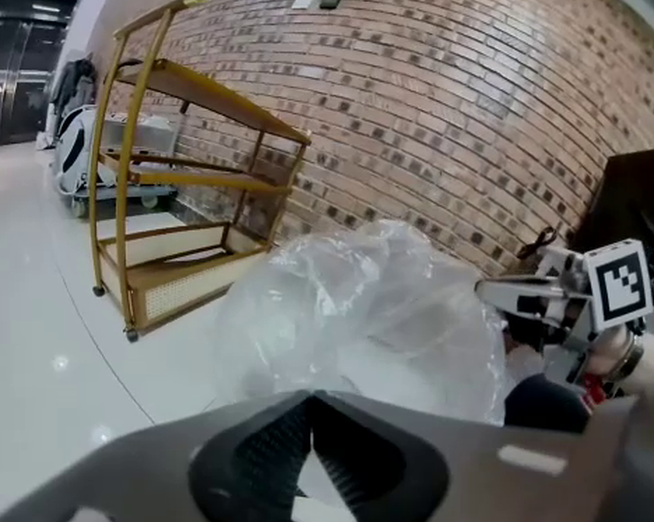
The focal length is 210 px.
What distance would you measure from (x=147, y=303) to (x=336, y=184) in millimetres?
785

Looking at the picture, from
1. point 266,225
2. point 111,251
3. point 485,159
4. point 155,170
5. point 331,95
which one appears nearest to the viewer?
point 155,170

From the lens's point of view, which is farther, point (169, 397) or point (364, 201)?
point (364, 201)

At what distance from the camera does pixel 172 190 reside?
3.743 ft

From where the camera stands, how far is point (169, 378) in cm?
40.0

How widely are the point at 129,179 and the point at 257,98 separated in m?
0.86

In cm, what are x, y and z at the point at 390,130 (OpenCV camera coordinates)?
(24.6, -50.1, 75.1)

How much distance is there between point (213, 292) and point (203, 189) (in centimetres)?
73.4

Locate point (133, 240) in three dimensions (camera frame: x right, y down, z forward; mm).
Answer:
(-661, -92, 565)

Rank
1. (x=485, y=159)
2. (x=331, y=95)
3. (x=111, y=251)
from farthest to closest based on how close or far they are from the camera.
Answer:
(x=331, y=95) → (x=485, y=159) → (x=111, y=251)

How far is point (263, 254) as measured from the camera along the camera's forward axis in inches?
36.16

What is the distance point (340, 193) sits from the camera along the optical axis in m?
0.87

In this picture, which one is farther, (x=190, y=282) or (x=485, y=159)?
(x=485, y=159)

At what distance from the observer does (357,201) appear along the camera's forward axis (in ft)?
2.80

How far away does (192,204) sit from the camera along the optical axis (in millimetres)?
1147

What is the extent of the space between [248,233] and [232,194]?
24.3 centimetres

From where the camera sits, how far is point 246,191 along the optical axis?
1004 millimetres

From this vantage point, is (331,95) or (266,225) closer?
(331,95)

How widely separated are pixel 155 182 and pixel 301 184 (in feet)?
2.08

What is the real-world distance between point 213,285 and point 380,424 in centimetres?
74.8

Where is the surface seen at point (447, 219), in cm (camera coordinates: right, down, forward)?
(45.4, -16.2, 75.4)

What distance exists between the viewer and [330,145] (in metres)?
0.84

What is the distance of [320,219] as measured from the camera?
916mm
